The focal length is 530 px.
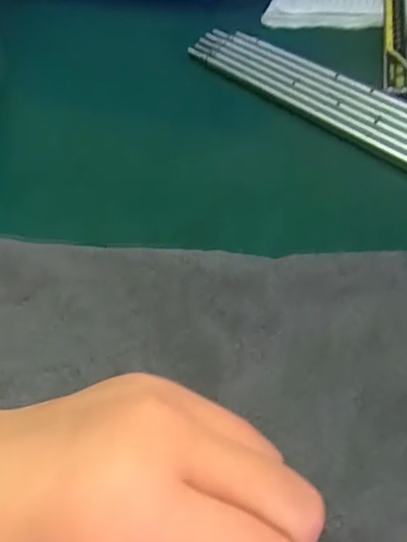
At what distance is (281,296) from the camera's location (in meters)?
0.209

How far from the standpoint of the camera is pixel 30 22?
0.582 meters

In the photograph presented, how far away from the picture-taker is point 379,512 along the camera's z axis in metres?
0.153

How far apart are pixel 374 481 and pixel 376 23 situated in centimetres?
35.2

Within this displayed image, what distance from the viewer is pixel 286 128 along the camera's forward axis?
514 millimetres

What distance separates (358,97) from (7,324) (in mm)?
231

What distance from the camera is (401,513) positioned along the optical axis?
152 millimetres

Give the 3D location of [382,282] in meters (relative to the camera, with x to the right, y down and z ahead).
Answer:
(0.073, 0.005, 0.215)

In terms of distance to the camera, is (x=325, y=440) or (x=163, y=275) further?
(x=163, y=275)

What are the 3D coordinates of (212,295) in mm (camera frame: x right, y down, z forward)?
(4, 10, 213)

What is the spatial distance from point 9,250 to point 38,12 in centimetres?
41.5

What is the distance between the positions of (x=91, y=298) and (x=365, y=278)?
4.53 inches

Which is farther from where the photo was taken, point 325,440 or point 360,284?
point 360,284

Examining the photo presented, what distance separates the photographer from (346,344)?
19.7 cm

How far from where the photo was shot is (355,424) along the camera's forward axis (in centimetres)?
17.5

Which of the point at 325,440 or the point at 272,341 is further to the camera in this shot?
the point at 272,341

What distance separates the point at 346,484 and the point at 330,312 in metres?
0.069

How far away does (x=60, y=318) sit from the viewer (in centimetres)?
22.6

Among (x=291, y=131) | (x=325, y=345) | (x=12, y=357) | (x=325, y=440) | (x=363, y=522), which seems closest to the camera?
(x=363, y=522)

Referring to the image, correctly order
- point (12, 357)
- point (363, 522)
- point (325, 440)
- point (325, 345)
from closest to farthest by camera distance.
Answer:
point (363, 522), point (325, 440), point (325, 345), point (12, 357)

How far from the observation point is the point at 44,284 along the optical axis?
23.9 cm

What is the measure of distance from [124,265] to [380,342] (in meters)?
0.112

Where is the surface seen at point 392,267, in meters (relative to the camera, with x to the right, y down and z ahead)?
(0.078, -0.001, 0.217)
